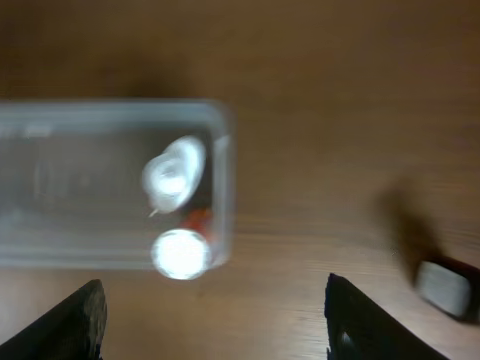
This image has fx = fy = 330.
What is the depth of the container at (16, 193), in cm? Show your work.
Actual size ≈ 17.6 cm
Edge pixels: (60, 103), (60, 266)
Size in the image = 266 - 103 = 163 px
Depth = focal length * actual size / size in the image = 330 * 17.6 / 163 = 35.6 cm
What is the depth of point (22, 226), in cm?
35.4
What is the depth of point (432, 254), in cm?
32.0
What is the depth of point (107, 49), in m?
0.328
